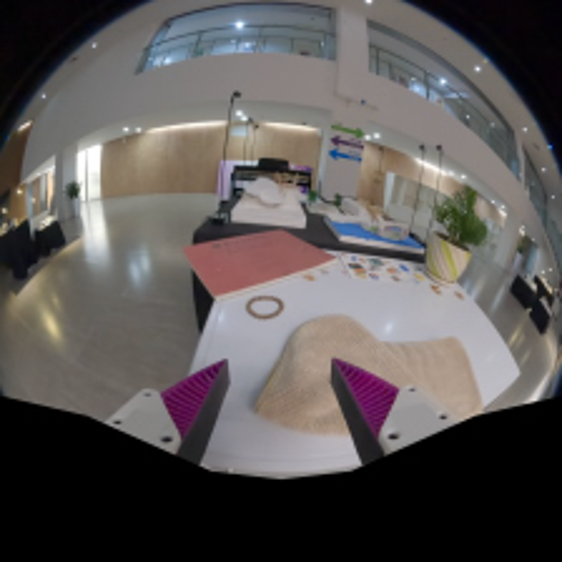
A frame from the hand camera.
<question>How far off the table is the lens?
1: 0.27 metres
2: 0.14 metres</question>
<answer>1</answer>
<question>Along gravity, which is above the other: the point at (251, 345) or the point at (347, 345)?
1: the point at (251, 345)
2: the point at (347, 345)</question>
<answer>2</answer>
